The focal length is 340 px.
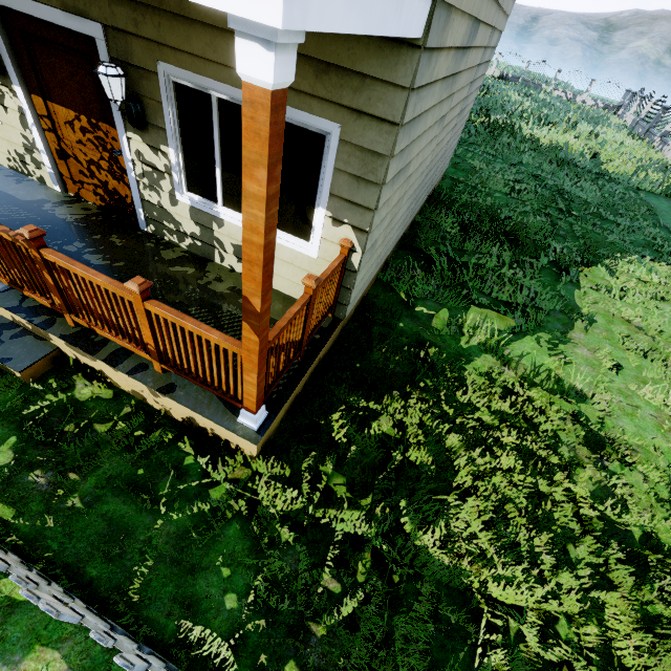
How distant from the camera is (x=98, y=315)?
3172 millimetres

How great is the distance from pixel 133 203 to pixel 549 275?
7.86 metres

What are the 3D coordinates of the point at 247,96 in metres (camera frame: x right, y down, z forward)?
(-0.35, -0.95, 1.33)

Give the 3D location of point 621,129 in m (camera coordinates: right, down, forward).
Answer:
(21.33, -15.38, 25.05)

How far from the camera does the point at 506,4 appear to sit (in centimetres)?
612

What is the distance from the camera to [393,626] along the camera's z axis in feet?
8.55

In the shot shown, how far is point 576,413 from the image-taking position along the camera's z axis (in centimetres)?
455

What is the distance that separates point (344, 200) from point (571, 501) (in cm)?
402

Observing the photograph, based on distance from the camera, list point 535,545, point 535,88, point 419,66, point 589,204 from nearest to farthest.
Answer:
point 419,66
point 535,545
point 589,204
point 535,88

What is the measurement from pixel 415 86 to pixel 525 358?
4099mm

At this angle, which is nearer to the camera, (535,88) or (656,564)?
(656,564)

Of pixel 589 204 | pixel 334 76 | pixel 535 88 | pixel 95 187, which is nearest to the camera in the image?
pixel 334 76

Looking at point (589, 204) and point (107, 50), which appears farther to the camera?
point (589, 204)

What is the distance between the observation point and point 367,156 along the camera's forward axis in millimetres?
3039

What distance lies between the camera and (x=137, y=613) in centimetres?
238

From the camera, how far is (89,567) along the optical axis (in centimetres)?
250

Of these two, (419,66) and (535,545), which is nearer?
(419,66)

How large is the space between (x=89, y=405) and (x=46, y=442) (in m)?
0.45

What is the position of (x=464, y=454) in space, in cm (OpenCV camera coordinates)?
(145, 133, 376)

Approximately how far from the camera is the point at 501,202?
9281mm

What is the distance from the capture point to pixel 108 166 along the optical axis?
177 inches

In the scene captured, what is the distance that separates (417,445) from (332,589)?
163 centimetres

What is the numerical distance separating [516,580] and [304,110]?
4583mm
